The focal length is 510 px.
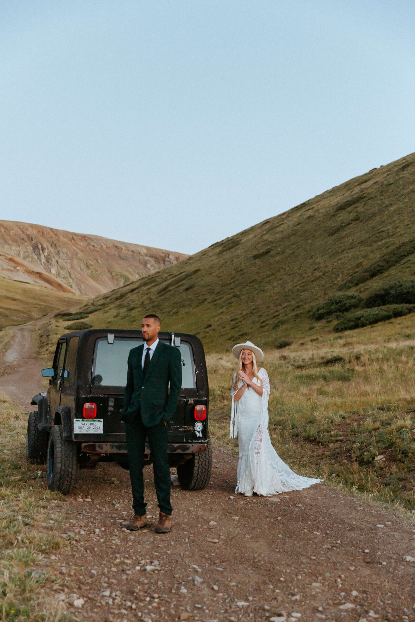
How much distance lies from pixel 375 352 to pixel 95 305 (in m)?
57.8

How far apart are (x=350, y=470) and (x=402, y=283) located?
2666cm

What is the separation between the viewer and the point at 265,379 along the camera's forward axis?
702 cm

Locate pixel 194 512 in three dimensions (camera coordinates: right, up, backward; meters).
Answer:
(-0.15, -2.29, -5.81)

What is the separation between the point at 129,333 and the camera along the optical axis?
6500 millimetres

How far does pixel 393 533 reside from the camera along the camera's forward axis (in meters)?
5.25

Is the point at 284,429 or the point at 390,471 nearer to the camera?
the point at 390,471

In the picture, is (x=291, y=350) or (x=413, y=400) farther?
(x=291, y=350)

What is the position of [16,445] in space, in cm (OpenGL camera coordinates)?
(-364, -257, -977)

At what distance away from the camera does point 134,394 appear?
5.09 metres

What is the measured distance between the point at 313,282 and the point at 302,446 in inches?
1333

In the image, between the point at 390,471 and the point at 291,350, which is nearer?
the point at 390,471

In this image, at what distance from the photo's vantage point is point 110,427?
607 centimetres

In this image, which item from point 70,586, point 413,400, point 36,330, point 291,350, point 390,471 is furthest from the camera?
point 36,330

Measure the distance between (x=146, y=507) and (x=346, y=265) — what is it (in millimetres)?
39055

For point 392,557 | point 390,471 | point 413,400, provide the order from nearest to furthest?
point 392,557, point 390,471, point 413,400

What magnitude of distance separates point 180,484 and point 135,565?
2935 mm

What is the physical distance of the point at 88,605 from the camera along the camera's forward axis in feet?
11.5

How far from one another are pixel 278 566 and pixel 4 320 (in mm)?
73099

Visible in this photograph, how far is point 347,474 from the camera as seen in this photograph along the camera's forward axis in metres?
8.03

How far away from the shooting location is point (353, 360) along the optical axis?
18.1m

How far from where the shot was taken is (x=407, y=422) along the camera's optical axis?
29.3 feet

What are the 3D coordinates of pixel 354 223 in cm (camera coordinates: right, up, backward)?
(1418, 850, -4962)
